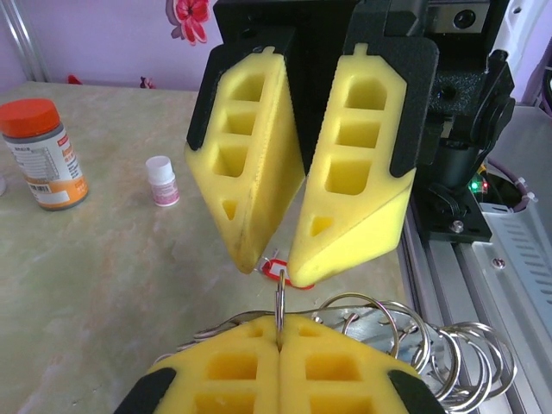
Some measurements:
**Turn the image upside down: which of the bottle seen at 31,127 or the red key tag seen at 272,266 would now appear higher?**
the red key tag

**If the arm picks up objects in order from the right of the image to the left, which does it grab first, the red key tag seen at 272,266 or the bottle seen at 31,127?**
the red key tag

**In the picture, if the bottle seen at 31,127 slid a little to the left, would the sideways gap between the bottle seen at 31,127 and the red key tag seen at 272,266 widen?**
yes

